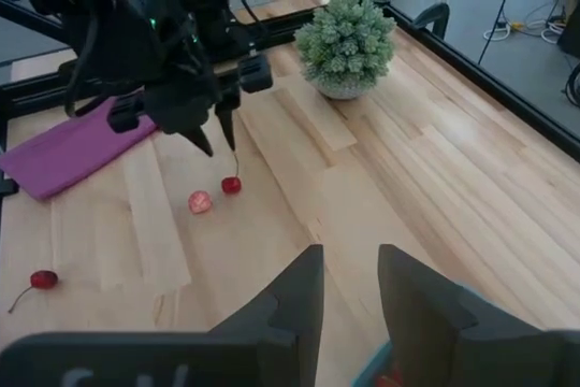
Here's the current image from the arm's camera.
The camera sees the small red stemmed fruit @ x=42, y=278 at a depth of 368 millimeters.
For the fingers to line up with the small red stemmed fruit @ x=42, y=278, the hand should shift 311 millimeters left.
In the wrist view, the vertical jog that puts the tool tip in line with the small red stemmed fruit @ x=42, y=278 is 157 millimeters down.
